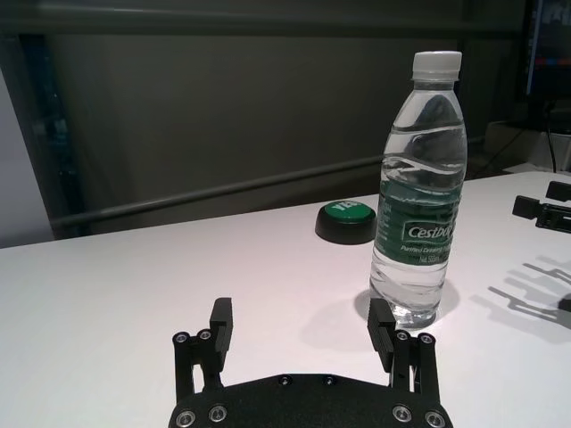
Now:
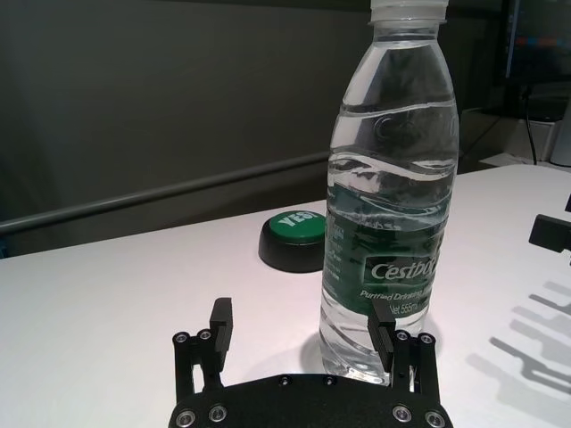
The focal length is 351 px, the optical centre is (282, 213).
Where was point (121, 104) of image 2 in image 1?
[189, 114]
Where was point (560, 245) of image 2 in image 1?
[531, 214]
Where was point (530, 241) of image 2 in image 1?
[513, 213]
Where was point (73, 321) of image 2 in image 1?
[194, 268]
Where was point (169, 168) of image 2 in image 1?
[224, 169]
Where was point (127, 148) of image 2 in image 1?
[191, 151]
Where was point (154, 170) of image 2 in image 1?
[211, 171]
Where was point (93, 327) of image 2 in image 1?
[209, 272]
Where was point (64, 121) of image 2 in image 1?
[144, 128]
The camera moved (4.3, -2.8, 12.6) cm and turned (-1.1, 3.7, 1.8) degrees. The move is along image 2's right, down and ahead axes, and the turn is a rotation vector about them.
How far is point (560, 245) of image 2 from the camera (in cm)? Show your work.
Match in image 1: (531, 214)
Lens distortion: small
Corrected for the turn = (531, 214) rotated by (1.1, -3.7, -1.8) degrees = (498, 200)
Parallax in x = 498 - 560 = -62 px
Pixels from centre = 498 - 282 = 216 px
Depth = (focal length * move right - pixels from centre * move ahead) / parallax = (351 * 4.3 - 216 * 12.6) / (-62) = (1509.3 - 2721.6) / (-62) = -1212.3 / (-62) = 19.6 cm
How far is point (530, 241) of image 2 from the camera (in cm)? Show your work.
Match in image 1: (513, 213)
Lens distortion: small
Corrected for the turn = (513, 213) rotated by (1.1, -3.7, -1.8) degrees = (482, 200)
Parallax in x = 482 - 530 = -48 px
Pixels from centre = 482 - 282 = 200 px
Depth = (focal length * move right - pixels from centre * move ahead) / parallax = (351 * 4.3 - 200 * 12.6) / (-48) = (1509.3 - 2520) / (-48) = -1010.7 / (-48) = 21.1 cm
